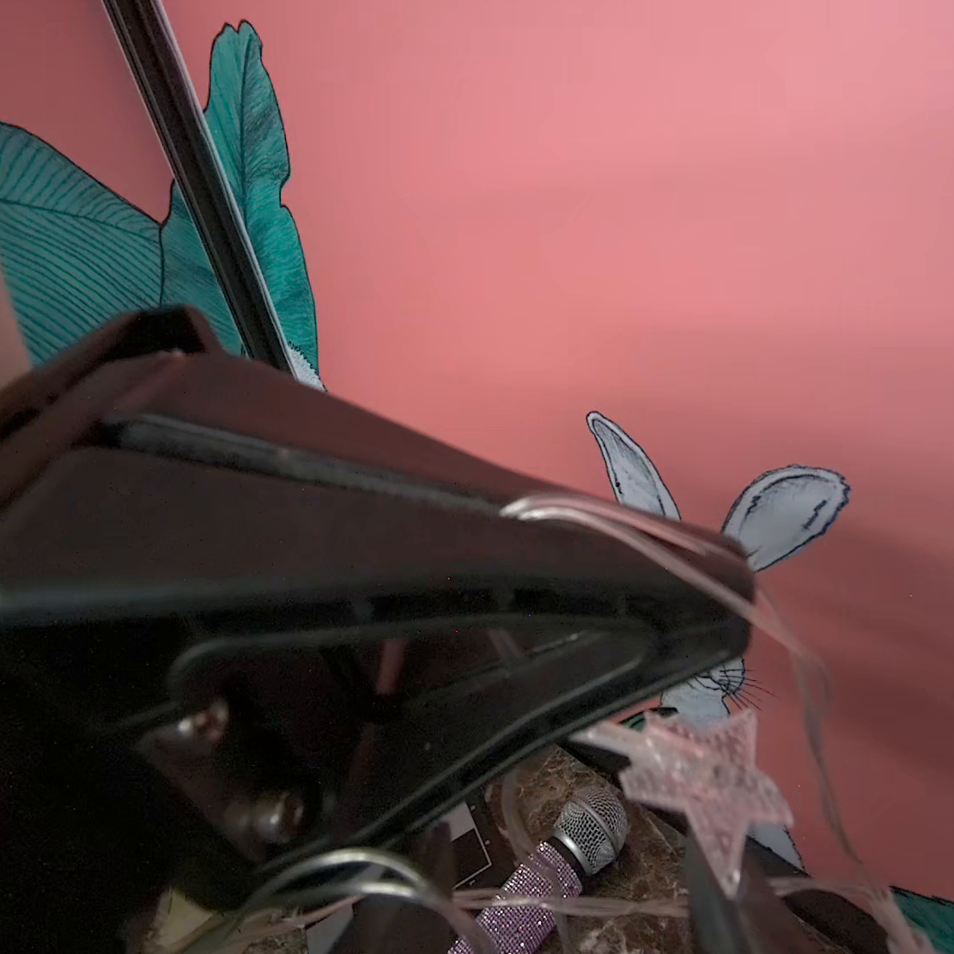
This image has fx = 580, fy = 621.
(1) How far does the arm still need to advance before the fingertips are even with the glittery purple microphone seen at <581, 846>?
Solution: 206 millimeters
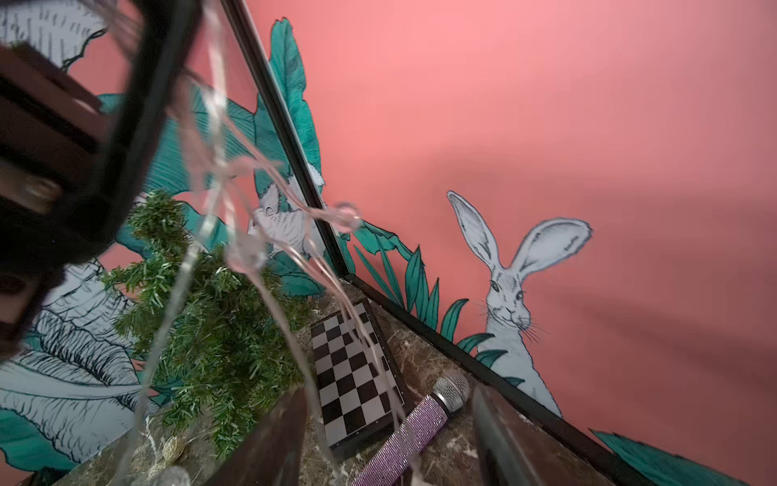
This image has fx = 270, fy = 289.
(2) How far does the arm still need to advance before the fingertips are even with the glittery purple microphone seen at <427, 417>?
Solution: 186 millimeters
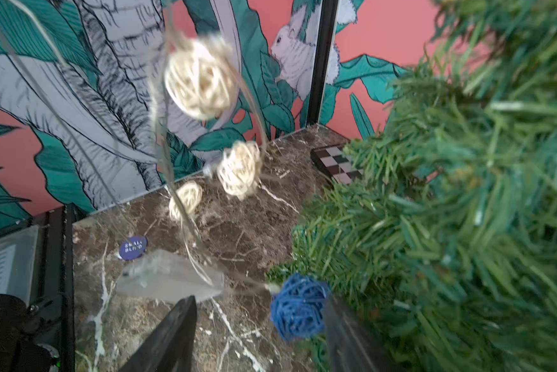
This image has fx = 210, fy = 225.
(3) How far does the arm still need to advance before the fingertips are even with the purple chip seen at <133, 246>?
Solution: 243 millimeters
